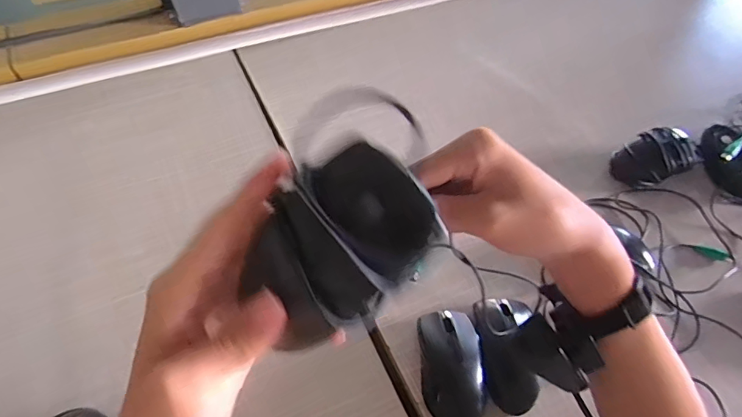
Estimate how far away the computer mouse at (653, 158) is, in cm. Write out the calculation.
Opposite edges: (610, 175), (691, 139)
Real size ~ 11.0 cm
Size in pixels = sqrt((691 - 610)**2 + (175 - 139)**2) = 89 px
Focal length ~ 470 px
Distance = focal length * real size / size in pixels = 470 * 11.0 / 89 = 58.1 cm
